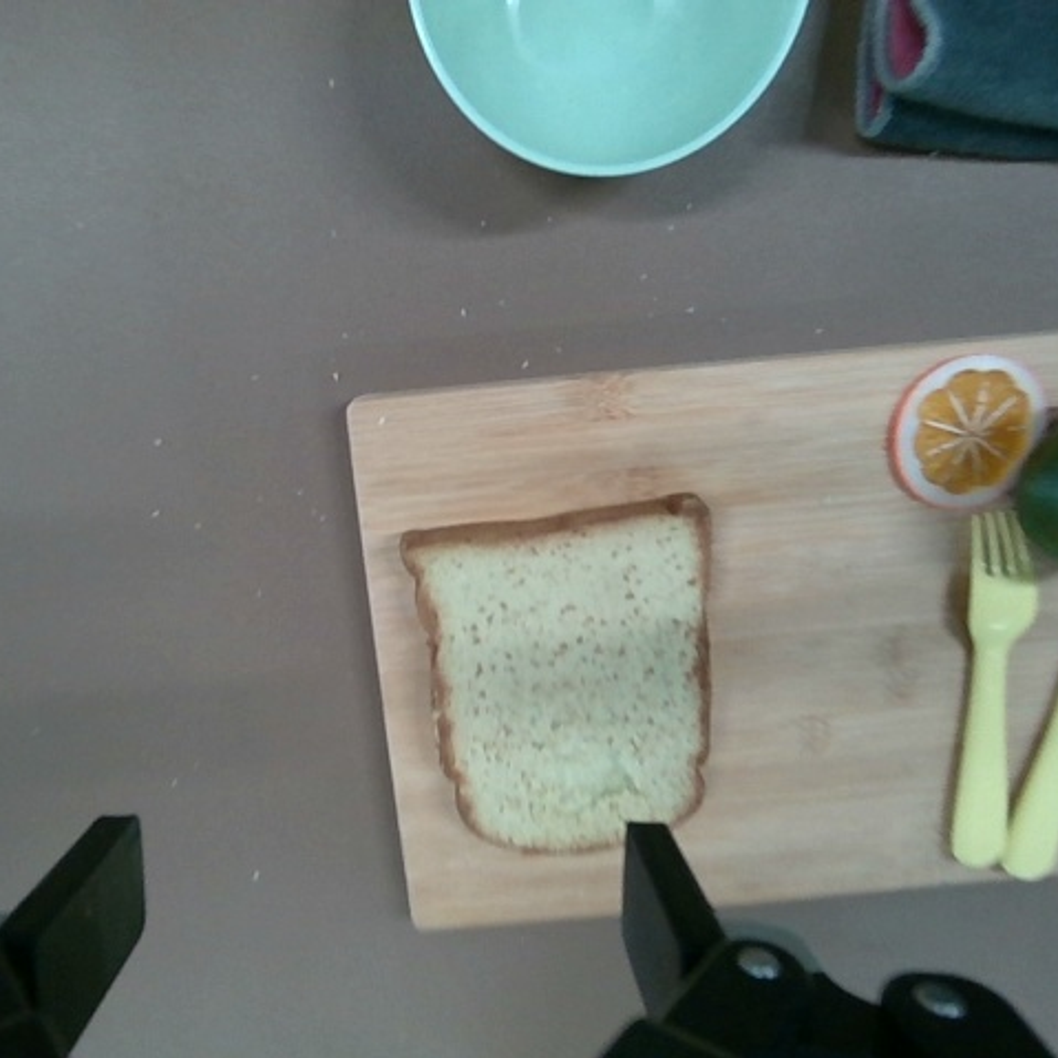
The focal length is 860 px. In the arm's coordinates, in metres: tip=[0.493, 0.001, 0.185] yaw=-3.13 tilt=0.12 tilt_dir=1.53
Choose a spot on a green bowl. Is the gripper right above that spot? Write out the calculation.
Green bowl: at (586, 87)
Spot straight below the gripper: (416, 589)
Gap right in the picture ≈ 0.062 m
Gap up in the picture ≈ 0.176 m
Picture right, in the arm's axes = (cos(yaw), sin(yaw)) = (cos(-3.13), sin(-3.13)) = (-1.000, -0.012)
Picture up, in the arm's axes = (-sin(yaw), cos(yaw)) = (0.012, -1.000)
Move = gap right × picture right + gap up × picture up = 0.062 × (-1.000, -0.012) + 0.176 × (0.012, -1.000) = (-0.060, -0.177) m
Goal = tip + move = (0.493, 0.001) + (-0.060, -0.177) = (0.433, -0.176) m
Distance to move = √((-0.060)² + (-0.177)²) = 0.187 m
Lined up (within 0.02 m)? 0.187 ≥ 0.02, so no
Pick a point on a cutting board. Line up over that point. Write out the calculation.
Cutting board: at (836, 575)
Spot straight below the gripper: (416, 589)
Gap right in the picture ≈ 0.166 m
Gap up in the picture ≈ -0.002 m
Picture right, in the arm's axes = (cos(yaw), sin(yaw)) = (cos(-3.13), sin(-3.13)) = (-1.000, -0.012)
Picture up, in the arm's axes = (-sin(yaw), cos(yaw)) = (0.012, -1.000)
Move = gap right × picture right + gap up × picture up = 0.166 × (-1.000, -0.012) + (-0.002) × (0.012, -1.000) = (-0.166, 0.000) m
Goal = tip + move = (0.493, 0.001) + (-0.166, 0.000) = (0.327, 0.001) m
Distance to move = √((-0.166)² + 0.000²) = 0.166 m
Lined up already (within 0.02 m)? 0.166 ≥ 0.02, so no
